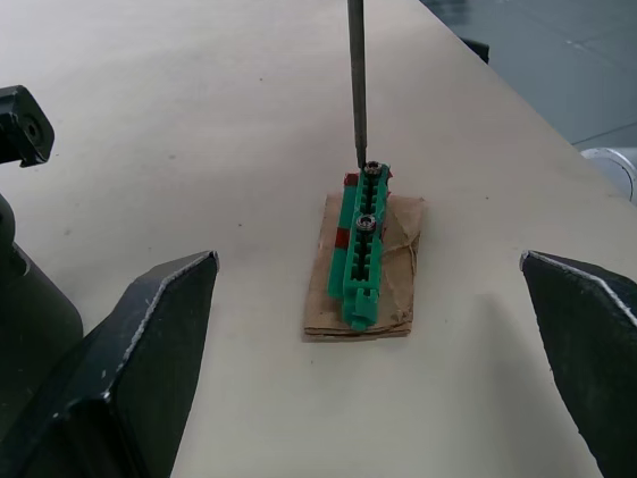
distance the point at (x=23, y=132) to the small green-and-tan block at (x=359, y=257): 7.7 centimetres
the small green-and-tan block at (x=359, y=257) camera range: 11.5 centimetres
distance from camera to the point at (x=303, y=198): 14.5 centimetres
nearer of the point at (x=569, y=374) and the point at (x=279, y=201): the point at (x=569, y=374)
